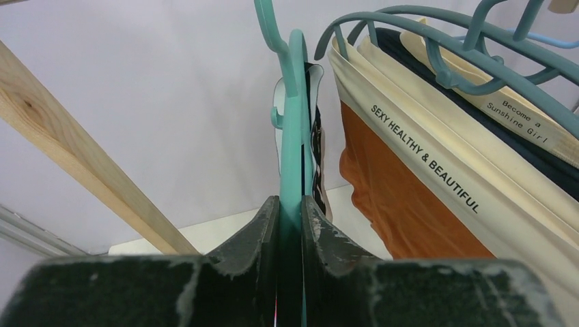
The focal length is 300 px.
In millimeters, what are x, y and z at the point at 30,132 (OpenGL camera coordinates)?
(-144, 18, -159)

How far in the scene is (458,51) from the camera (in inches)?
7.24

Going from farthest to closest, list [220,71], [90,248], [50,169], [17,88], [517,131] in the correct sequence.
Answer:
1. [90,248]
2. [50,169]
3. [220,71]
4. [517,131]
5. [17,88]

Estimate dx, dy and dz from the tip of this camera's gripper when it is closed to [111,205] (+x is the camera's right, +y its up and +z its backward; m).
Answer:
(-0.129, -0.011, -0.060)

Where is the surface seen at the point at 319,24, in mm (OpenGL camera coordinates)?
(35, 192, -403)

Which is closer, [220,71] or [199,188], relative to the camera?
[220,71]

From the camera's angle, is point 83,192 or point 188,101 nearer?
point 188,101

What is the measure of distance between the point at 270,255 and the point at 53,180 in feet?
1.853

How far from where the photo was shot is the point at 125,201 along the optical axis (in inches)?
8.39

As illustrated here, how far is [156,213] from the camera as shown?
0.253 metres

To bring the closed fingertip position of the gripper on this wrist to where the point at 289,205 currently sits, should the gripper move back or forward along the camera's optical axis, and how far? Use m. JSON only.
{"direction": "back", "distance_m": 0.021}

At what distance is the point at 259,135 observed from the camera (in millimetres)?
523

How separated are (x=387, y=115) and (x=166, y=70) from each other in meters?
0.303

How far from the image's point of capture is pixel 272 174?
0.609m

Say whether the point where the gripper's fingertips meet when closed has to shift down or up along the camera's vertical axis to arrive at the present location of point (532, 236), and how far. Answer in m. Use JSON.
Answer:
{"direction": "down", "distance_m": 0.030}

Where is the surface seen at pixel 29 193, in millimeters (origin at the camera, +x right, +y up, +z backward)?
(-455, -49, -502)

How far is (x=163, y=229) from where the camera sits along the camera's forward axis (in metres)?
0.261

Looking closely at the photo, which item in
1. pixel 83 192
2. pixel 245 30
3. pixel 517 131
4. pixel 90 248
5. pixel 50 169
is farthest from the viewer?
pixel 90 248

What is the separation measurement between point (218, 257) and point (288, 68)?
10.5 centimetres

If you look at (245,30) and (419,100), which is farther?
(245,30)

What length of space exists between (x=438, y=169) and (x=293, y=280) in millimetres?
180

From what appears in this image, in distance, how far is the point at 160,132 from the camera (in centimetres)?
47.3

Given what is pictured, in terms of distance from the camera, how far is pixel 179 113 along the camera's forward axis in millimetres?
455

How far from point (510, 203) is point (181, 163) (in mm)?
484

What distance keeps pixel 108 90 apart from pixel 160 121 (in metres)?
0.082

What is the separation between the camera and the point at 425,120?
248 millimetres

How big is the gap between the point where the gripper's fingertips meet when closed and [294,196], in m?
0.019
